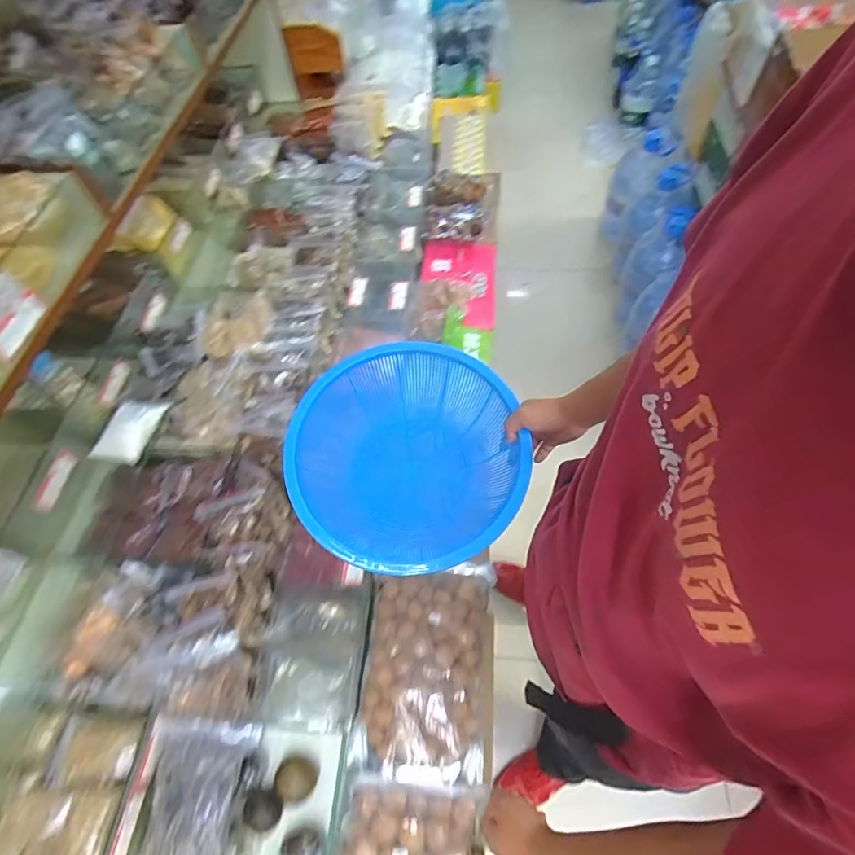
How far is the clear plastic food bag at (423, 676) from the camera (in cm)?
75.8
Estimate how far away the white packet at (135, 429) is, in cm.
82.8
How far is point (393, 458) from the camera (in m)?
0.660
